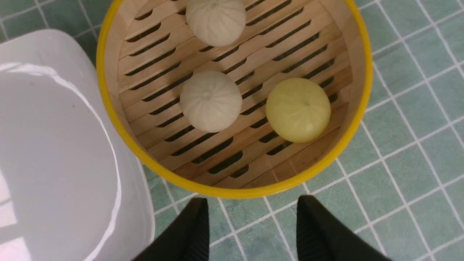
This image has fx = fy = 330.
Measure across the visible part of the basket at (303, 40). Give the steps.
True size ≈ 21.4 cm
Opposite edges: (102, 99), (367, 99)
Apparent size = 367 - 102 = 265 px
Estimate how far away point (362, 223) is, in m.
0.318
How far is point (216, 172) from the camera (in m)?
0.291
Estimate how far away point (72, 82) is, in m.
0.320
